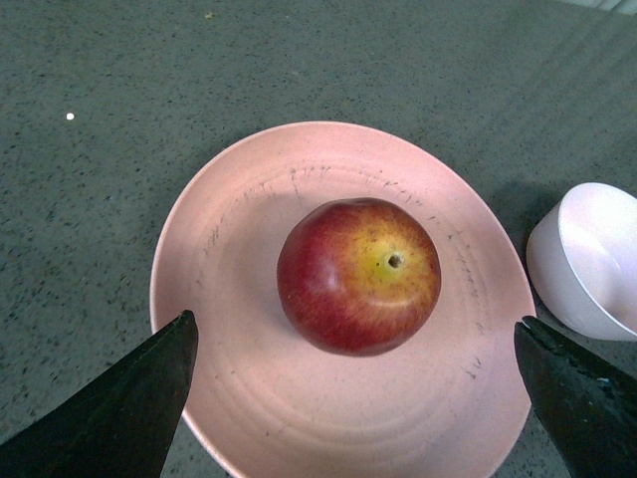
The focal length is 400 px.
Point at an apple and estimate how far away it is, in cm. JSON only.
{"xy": [359, 264], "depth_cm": 17.0}
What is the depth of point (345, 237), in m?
0.174
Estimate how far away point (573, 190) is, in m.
0.285
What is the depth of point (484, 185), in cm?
32.1
